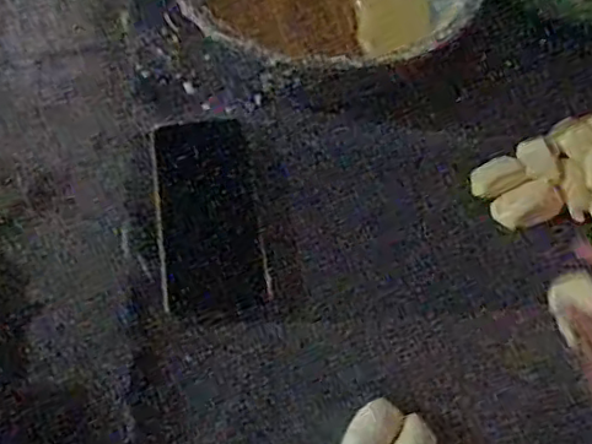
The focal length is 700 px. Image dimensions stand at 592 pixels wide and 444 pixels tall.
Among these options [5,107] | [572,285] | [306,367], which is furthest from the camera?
[5,107]

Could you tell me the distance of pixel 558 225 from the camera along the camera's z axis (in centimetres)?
57.3

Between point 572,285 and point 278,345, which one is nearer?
point 572,285

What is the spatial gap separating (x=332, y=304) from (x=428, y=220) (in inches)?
4.27

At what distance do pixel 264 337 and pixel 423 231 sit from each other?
0.161 metres

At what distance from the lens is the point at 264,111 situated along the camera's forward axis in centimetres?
60.6

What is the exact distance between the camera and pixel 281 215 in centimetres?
58.0

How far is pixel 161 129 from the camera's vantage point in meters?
0.590

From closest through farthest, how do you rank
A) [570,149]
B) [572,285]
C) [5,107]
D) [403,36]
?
[572,285], [570,149], [403,36], [5,107]

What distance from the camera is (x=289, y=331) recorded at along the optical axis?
54.7 cm

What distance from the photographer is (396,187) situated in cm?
59.0

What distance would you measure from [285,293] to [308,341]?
4.2 cm

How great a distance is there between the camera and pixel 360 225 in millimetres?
587

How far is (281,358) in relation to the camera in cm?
53.6

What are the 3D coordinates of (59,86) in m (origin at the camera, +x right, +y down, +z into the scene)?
(-0.562, -0.322, 1.663)

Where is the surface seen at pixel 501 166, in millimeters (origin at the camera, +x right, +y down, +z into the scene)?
(171, -47, 582)

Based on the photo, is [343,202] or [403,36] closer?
[343,202]

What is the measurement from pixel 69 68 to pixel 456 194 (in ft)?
4.534

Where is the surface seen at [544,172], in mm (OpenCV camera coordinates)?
(207, -41, 580)

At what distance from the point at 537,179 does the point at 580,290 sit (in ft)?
0.422

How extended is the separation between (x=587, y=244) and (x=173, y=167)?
34.0cm

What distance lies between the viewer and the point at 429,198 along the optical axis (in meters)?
0.584

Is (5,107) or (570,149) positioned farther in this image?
(5,107)
